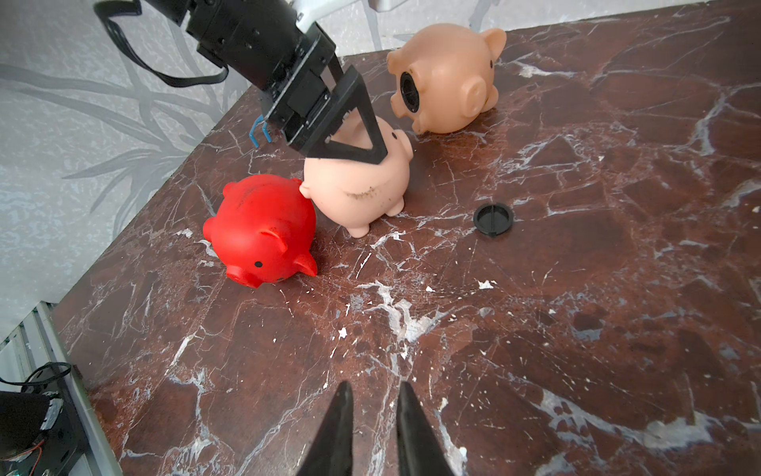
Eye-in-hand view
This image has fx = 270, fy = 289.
In image space from the wrist cam, does the gripper go up or down toward the tan piggy bank at (445, 77)?
up
Is the loose black plug at a distance of less than 10 cm from the tips of the gripper fingers?
no
What's the along-axis gap between the gripper tips and the red piggy bank at (259, 231), in cm? A rough figure will do.
17 cm
How far in front of the end effector tip, along its axis, is the tan piggy bank at (445, 77), in cm? A rough figure will do.
26 cm
How far is the tan piggy bank at (445, 77) displaced sideways from the gripper fingers, in cm? A rough figure will do.
7 cm right
